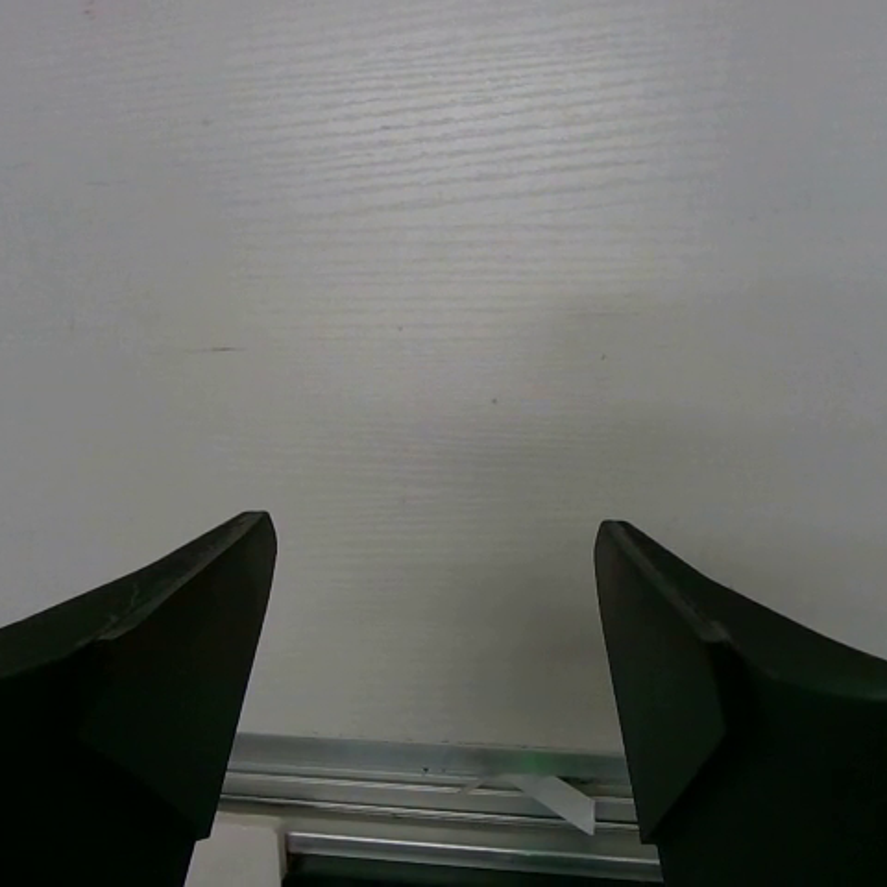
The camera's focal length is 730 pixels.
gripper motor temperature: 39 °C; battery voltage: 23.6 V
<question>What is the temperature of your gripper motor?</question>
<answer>My gripper motor is at 39 °C.</answer>
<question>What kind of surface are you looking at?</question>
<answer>A pale surface with faint wood grain</answer>
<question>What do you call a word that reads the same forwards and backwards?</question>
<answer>A palindrome</answer>
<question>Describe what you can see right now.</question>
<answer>I see a pale, mostly bare surface with a faint wood-grain pattern and a few small marks. My two dark gripper fingers reach in from the lower left and right. Between them, at the bottom, are shiny metal rails with a small white strip on them.</answer>
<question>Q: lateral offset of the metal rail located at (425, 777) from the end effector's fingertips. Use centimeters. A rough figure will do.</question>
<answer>Roughly 1 centimetre to the left for the metal rail located at (425, 777).</answer>
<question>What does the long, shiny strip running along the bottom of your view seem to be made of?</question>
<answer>It seems to be made of metal, probably aluminium.</answer>
